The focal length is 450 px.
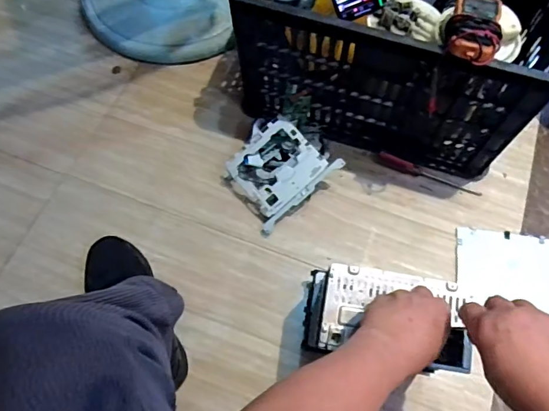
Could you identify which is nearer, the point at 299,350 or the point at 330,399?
the point at 330,399

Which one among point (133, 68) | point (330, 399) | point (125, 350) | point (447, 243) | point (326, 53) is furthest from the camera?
point (133, 68)

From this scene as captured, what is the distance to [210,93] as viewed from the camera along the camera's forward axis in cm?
92.8

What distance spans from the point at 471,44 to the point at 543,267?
42.8 cm

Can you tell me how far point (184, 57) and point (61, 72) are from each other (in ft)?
0.91

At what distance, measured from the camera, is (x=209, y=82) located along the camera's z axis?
3.084 ft

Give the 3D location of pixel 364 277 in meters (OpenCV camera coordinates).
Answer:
(0.111, 0.088, 0.547)

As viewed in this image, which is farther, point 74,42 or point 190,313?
point 74,42

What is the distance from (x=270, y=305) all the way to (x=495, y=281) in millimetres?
383

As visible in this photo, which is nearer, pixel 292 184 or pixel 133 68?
pixel 292 184

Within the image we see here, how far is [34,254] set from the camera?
78.5 centimetres

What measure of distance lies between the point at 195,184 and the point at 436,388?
53.9 centimetres

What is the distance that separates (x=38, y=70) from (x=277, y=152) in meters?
0.61

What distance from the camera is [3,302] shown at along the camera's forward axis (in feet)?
2.50

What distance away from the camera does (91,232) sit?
80.8 centimetres

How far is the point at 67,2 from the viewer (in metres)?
1.08

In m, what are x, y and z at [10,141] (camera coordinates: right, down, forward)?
(-0.547, -0.134, 0.953)

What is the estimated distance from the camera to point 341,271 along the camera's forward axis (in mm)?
548

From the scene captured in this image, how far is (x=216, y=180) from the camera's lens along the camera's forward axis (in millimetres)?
845

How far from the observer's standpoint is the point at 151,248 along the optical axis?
0.79 meters

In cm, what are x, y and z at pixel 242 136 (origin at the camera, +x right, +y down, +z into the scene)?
(-6.2, -13.7, 88.6)

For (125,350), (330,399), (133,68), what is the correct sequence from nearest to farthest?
(125,350)
(330,399)
(133,68)

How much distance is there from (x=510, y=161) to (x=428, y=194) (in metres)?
0.18
